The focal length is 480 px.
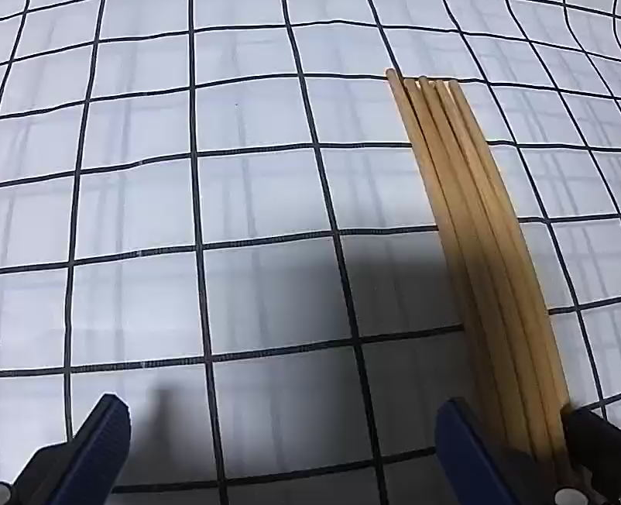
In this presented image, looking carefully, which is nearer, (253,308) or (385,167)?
(253,308)

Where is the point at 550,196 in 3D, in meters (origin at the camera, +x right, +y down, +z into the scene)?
(0.104, -0.025, 0.187)

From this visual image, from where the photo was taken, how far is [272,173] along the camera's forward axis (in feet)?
0.570

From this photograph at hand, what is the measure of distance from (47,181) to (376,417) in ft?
0.485

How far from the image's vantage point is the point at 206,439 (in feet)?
0.429

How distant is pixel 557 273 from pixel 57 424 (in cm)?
18.8

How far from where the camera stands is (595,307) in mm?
166

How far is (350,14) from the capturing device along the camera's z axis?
22.1 cm

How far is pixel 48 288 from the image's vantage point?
0.145m

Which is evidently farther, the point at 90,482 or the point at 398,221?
the point at 398,221

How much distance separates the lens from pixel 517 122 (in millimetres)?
204

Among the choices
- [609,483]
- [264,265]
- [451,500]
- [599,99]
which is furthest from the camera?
[599,99]

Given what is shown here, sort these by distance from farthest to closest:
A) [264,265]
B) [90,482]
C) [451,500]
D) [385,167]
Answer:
[385,167] > [264,265] > [451,500] > [90,482]

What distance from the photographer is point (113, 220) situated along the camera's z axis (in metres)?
0.159

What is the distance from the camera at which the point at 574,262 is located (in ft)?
0.571

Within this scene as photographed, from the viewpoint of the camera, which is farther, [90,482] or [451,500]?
[451,500]

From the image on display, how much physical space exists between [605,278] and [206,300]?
0.160 meters

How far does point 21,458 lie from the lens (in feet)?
0.391

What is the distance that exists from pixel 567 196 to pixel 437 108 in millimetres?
70

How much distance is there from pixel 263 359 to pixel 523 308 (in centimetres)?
9.4

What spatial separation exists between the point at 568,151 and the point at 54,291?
0.227m

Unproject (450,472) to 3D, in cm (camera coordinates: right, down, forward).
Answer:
(3.4, 5.2, 10.2)

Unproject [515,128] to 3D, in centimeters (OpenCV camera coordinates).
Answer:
(9.6, -5.8, 20.2)
